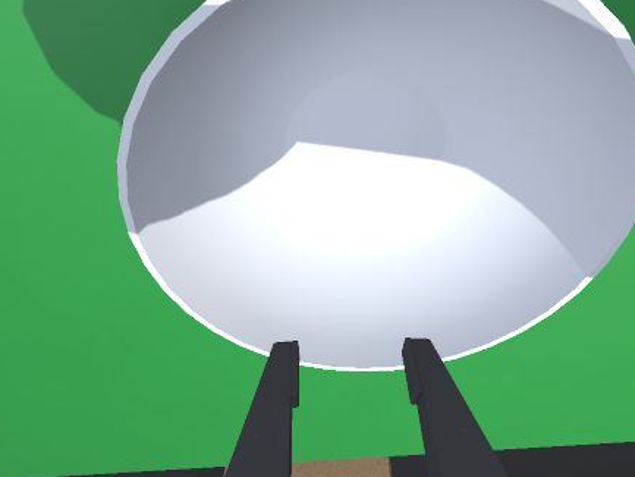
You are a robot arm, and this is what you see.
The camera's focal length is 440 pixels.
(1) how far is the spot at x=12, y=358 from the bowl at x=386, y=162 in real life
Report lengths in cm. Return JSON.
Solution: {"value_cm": 32.4}
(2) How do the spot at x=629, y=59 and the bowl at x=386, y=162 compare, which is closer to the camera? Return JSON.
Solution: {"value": "spot at x=629, y=59"}
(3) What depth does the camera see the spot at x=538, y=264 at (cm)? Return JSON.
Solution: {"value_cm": 19.9}
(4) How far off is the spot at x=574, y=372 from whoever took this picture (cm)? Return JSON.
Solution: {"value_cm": 33.8}
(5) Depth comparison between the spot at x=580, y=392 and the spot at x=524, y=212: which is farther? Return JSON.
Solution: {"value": "spot at x=580, y=392"}
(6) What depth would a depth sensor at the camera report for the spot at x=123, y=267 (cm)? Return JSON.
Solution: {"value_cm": 27.0}
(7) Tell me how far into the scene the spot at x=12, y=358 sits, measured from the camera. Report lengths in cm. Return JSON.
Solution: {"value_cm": 33.8}
